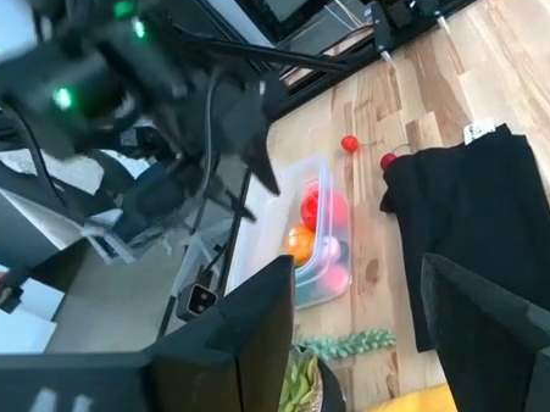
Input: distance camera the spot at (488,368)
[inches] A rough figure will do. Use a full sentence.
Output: In camera coordinates, the spot at (488,368) has a depth of 3 in.
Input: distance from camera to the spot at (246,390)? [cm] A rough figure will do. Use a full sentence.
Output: The spot at (246,390) appears at a camera distance of 7 cm.
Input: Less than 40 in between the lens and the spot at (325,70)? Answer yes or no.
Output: yes
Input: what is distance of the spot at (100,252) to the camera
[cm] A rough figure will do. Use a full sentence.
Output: Looking through the camera, the spot at (100,252) is about 209 cm away.
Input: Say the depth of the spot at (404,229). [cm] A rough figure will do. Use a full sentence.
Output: The z-distance from the camera to the spot at (404,229) is 42 cm.
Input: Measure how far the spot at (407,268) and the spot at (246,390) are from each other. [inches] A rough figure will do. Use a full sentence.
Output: The distance of the spot at (407,268) from the spot at (246,390) is about 14 in.
